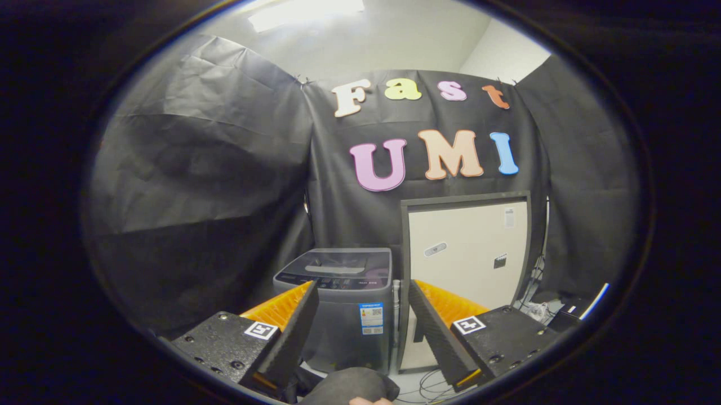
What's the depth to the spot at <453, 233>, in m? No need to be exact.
0.39 m
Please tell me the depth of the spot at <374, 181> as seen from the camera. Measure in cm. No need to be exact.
94 cm
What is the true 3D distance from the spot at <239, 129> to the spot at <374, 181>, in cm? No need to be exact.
69 cm
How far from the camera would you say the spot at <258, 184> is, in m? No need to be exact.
0.58 m
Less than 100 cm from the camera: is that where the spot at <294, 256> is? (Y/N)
Y
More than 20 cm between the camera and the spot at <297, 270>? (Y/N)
Y
